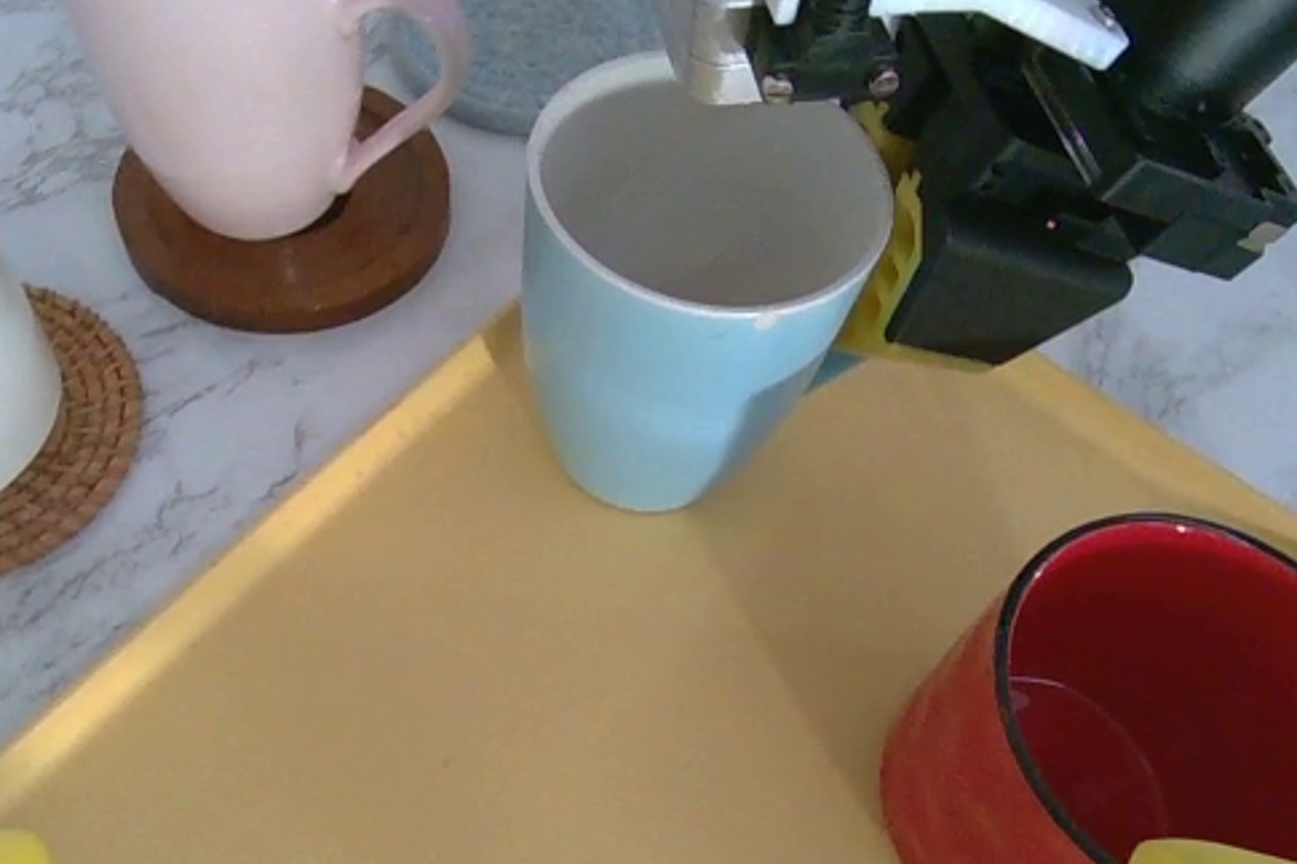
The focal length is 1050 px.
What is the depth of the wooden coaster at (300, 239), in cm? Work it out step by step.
True span ≈ 10.2 cm
Edges: (126, 248), (447, 225)
Span in the image = √((447 - 126)² + (248 - 225)²) = 322 px
Depth = focal length · true span / span in the image = 1050 · 10.2 / 322 = 33.3 cm
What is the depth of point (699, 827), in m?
0.273
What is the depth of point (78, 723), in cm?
26.6
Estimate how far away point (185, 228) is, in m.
0.335
